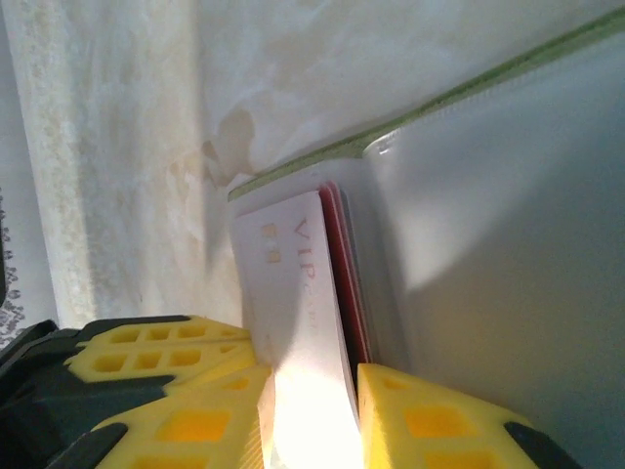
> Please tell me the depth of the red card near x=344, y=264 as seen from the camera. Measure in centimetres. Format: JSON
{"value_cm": 9.4}
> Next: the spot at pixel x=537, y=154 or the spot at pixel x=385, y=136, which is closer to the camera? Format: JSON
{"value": "spot at pixel x=537, y=154"}
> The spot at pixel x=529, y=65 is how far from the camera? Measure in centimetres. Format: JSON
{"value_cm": 7.0}
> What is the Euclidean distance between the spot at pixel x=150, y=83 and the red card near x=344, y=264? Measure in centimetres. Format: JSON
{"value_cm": 15.9}
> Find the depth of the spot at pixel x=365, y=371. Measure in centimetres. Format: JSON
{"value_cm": 8.4}
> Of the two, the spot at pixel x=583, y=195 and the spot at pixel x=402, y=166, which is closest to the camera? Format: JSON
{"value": "spot at pixel x=583, y=195"}
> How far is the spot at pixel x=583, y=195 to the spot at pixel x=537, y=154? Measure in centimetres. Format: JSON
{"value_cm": 1.1}
